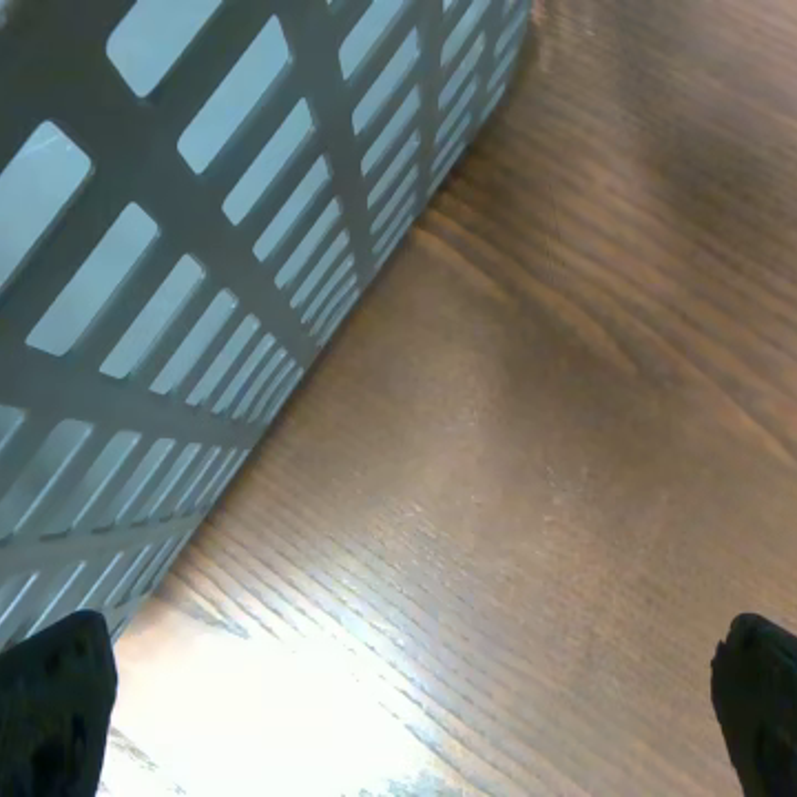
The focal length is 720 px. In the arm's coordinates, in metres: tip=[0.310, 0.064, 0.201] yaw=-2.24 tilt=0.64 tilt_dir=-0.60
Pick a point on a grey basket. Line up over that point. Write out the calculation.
Grey basket: pixel (96, 209)
Where the gripper would land: (430, 573)
Offset right in the image ≈ -0.050 m
Offset up in the image ≈ 0.066 m
Image right, in the arm's axes = (cos(yaw), sin(yaw)) = (cos(-2.24), sin(-2.24)) = (-0.620, -0.784)
Image up, in the arm's axes = (-sin(yaw), cos(yaw)) = (0.784, -0.620)
Move = offset right × image right + offset up × image up = -0.050 × (-0.620, -0.784) + 0.066 × (0.784, -0.620) = (0.083, -0.002) m
New position = tip + move = (0.310, 0.064) + (0.083, -0.002) = (0.393, 0.062) m
Length of the move = √(0.083² + (-0.002)²) = 0.083 m
Already lined up (within 0.02 m)? 0.083 ≥ 0.02, so no
